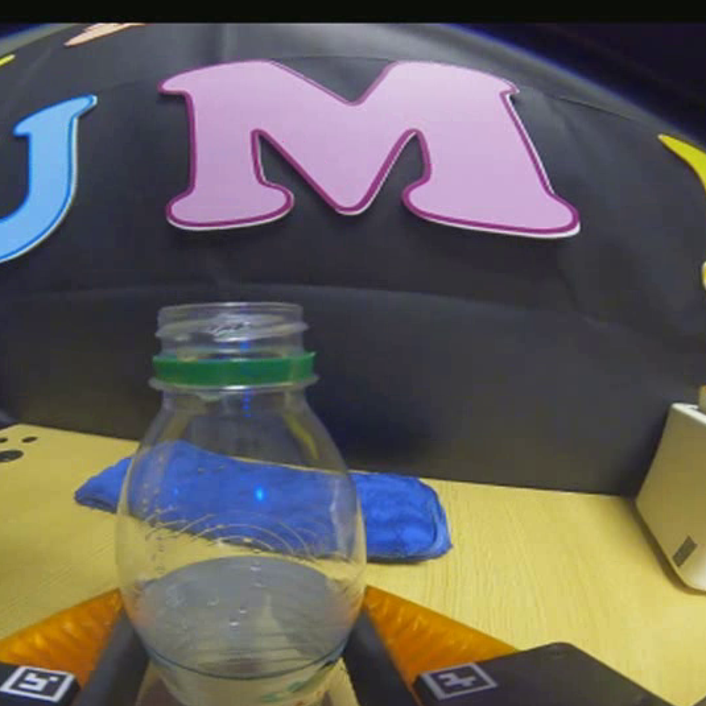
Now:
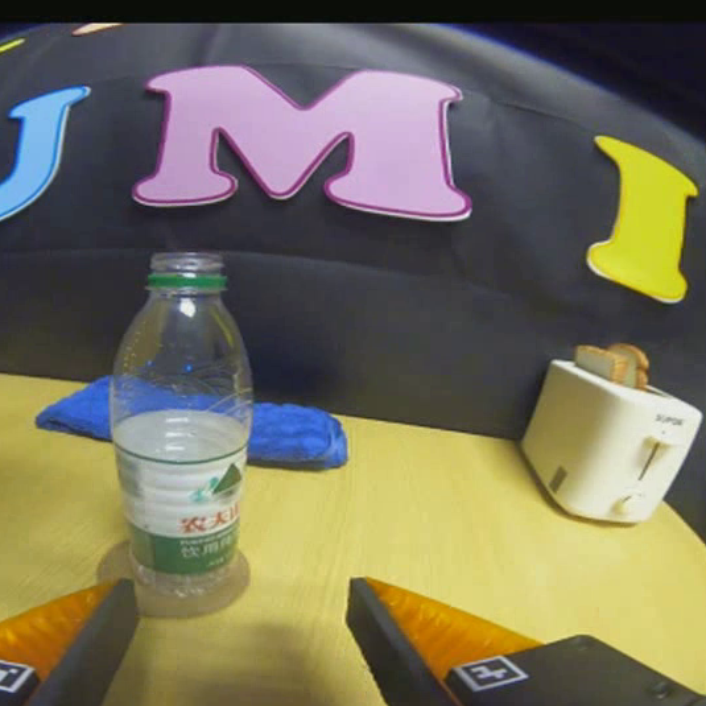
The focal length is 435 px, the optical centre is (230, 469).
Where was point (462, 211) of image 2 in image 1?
[570, 225]
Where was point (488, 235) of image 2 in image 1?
[594, 254]
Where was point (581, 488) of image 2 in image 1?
out of view
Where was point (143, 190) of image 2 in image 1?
[179, 211]
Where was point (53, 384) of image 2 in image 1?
[104, 444]
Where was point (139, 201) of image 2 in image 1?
[176, 224]
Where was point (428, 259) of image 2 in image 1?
[533, 285]
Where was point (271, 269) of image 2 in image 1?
[348, 304]
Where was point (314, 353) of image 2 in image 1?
[405, 406]
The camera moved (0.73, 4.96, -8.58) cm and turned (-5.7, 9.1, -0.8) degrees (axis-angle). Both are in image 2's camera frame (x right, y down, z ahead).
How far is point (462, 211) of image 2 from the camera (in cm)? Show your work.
In image 1: (570, 225)
Lens distortion: too large to triangulate
Depth: about 32.7 cm
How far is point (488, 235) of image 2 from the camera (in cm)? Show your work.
In image 1: (594, 254)
Lens distortion: too large to triangulate
Depth: about 33.9 cm
